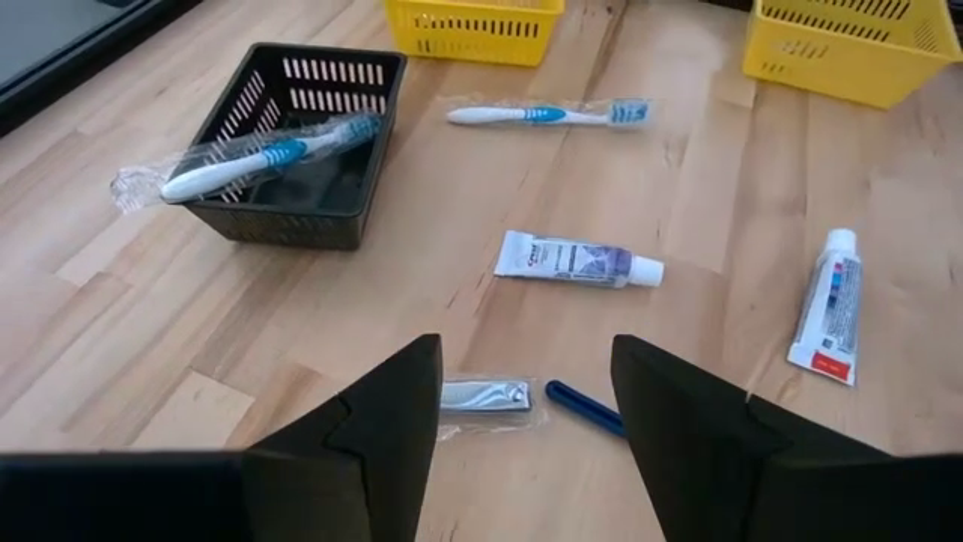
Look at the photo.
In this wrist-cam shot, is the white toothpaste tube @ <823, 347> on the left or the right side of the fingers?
Right
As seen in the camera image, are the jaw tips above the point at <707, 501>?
Yes
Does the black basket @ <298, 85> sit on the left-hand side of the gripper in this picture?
Yes
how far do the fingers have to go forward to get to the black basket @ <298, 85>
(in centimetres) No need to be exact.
Approx. 29 centimetres
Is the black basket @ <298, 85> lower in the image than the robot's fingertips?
No
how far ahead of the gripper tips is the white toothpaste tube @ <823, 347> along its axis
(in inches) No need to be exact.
Approx. 6 inches
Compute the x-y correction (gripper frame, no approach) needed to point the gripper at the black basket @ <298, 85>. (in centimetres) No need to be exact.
15 centimetres left; 7 centimetres up
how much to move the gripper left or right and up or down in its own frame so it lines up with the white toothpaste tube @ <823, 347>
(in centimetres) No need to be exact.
18 centimetres right; 8 centimetres down
